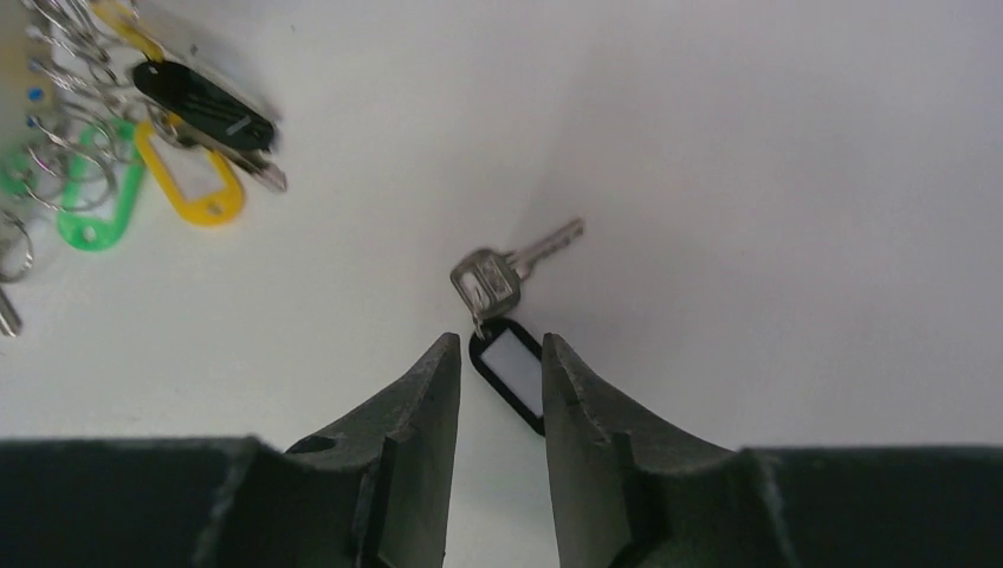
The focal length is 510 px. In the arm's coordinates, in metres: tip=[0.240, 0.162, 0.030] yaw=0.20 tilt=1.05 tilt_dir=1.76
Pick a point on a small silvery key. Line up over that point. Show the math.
Small silvery key: pixel (489, 275)
Going straight down, the gripper lands at: (498, 346)
Offset right in the image ≈ -0.003 m
Offset up in the image ≈ 0.025 m
Image right, in the arm's axes = (cos(yaw), sin(yaw)) = (cos(0.20), sin(0.20)) = (0.980, 0.199)
Image up, in the arm's axes = (-sin(yaw), cos(yaw)) = (-0.199, 0.980)
Move = offset right × image right + offset up × image up = -0.003 × (0.980, 0.199) + 0.025 × (-0.199, 0.980) = (-0.008, 0.024) m
Goal = tip + move = (0.240, 0.162) + (-0.008, 0.024) = (0.232, 0.186) m
Distance to move = √((-0.008)² + 0.024²) = 0.025 m
Lined up already (within 0.02 m)? 0.025 ≥ 0.02, so no
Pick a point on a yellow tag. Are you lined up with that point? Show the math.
Yellow tag: pixel (214, 207)
Going straight down, the gripper lands at: (498, 346)
Offset right in the image ≈ -0.102 m
Offset up in the image ≈ 0.049 m
Image right, in the arm's axes = (cos(yaw), sin(yaw)) = (cos(0.20), sin(0.20)) = (0.980, 0.199)
Image up, in the arm's axes = (-sin(yaw), cos(yaw)) = (-0.199, 0.980)
Move = offset right × image right + offset up × image up = -0.102 × (0.980, 0.199) + 0.049 × (-0.199, 0.980) = (-0.110, 0.028) m
Goal = tip + move = (0.240, 0.162) + (-0.110, 0.028) = (0.130, 0.190) m
Distance to move = √((-0.110)² + 0.028²) = 0.114 m
Lined up (within 0.02 m)? 0.114 ≥ 0.02, so no
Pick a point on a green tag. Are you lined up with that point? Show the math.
Green tag: pixel (92, 233)
Going straight down, the gripper lands at: (498, 346)
Offset right in the image ≈ -0.145 m
Offset up in the image ≈ 0.040 m
Image right, in the arm's axes = (cos(yaw), sin(yaw)) = (cos(0.20), sin(0.20)) = (0.980, 0.199)
Image up, in the arm's axes = (-sin(yaw), cos(yaw)) = (-0.199, 0.980)
Move = offset right × image right + offset up × image up = -0.145 × (0.980, 0.199) + 0.040 × (-0.199, 0.980) = (-0.150, 0.010) m
Goal = tip + move = (0.240, 0.162) + (-0.150, 0.010) = (0.090, 0.172) m
Distance to move = √((-0.150)² + 0.010²) = 0.150 m
Lined up (within 0.02 m)? 0.150 ≥ 0.02, so no
